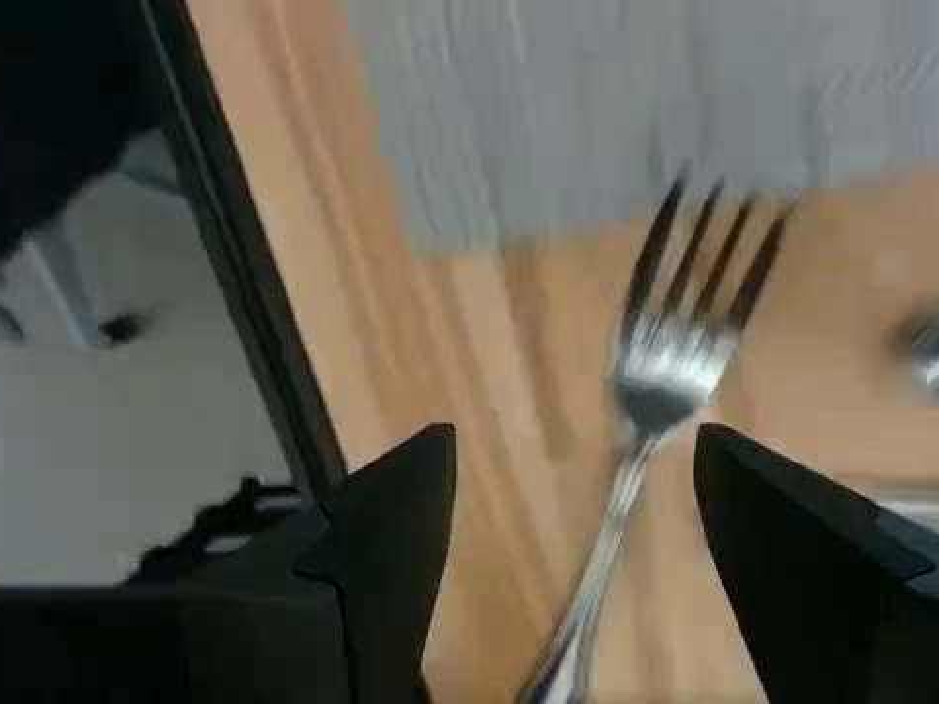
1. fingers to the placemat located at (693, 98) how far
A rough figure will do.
About 9 cm from the placemat located at (693, 98).
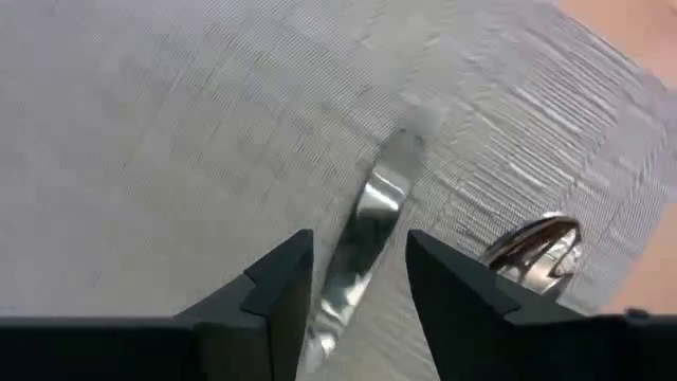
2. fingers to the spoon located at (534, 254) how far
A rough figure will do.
About 7 cm from the spoon located at (534, 254).
